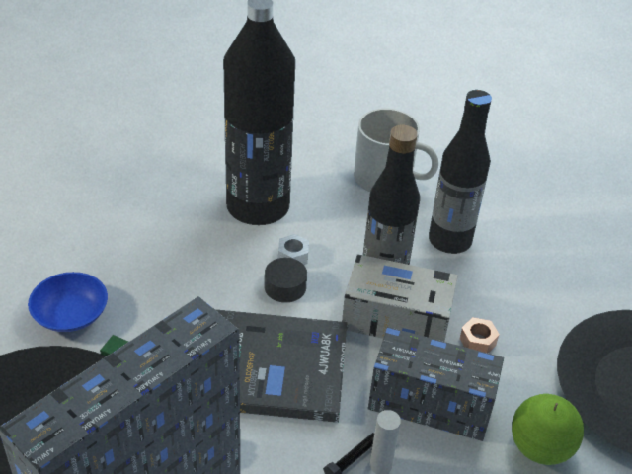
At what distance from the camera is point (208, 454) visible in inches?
34.31

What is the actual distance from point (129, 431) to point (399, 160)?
0.47 meters

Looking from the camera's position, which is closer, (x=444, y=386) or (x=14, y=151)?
(x=444, y=386)

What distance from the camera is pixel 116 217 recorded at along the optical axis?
1.28 meters

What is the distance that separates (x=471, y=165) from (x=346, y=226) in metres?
0.21

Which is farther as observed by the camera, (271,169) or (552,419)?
(271,169)

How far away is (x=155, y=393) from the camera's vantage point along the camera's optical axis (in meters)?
0.75

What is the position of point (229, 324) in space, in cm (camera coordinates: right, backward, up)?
(-7.2, -79.5, -7.3)

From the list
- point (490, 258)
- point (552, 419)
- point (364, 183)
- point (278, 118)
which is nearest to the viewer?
point (552, 419)

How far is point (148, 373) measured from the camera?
75.4 centimetres

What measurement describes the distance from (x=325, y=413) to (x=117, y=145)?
0.56 m

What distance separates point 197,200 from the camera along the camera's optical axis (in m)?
1.31

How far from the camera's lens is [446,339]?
3.778 ft

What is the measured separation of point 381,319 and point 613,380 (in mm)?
280

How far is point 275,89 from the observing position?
1135 mm

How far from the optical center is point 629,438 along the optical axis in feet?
3.42

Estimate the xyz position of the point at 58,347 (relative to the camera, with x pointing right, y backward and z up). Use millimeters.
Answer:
(-294, -1086, -126)
